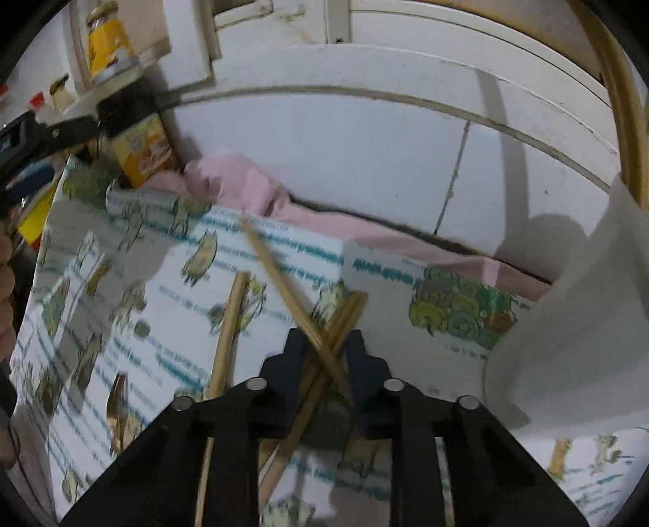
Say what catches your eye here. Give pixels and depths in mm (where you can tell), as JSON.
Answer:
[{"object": "white cylindrical holder", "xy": [568, 345]}, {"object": "white tiled wall", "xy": [345, 154], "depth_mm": 155}, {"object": "separate loose chopstick", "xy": [227, 324], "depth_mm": 136}, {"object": "white cartoon-cat printed cloth", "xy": [122, 284], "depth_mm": 160}, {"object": "pale wooden stick", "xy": [625, 101]}, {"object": "rumpled pink cloth", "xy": [243, 183], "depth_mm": 183}]

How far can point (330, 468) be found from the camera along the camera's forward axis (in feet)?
0.303

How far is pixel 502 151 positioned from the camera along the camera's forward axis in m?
0.104

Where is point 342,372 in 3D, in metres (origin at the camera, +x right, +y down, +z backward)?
(0.009, 0.049, -0.116)

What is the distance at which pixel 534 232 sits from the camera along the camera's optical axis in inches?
5.01

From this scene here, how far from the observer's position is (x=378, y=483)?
86 mm

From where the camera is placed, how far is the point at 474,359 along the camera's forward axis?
117 mm

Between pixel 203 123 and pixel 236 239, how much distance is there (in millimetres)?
118

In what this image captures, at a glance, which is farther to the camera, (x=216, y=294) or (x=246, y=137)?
(x=246, y=137)

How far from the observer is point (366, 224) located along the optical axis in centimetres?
17.4

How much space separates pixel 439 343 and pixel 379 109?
14.0 cm

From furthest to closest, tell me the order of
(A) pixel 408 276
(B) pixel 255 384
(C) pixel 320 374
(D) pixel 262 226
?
(D) pixel 262 226 > (A) pixel 408 276 > (C) pixel 320 374 > (B) pixel 255 384

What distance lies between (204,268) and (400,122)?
16.1cm

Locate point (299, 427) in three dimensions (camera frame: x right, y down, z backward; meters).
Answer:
(-0.012, 0.074, -0.102)

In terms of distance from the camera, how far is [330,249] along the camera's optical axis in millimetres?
160

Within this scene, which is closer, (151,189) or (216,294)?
(216,294)

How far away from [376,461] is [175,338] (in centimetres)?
13.6

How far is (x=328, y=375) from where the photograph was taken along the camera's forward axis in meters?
0.118
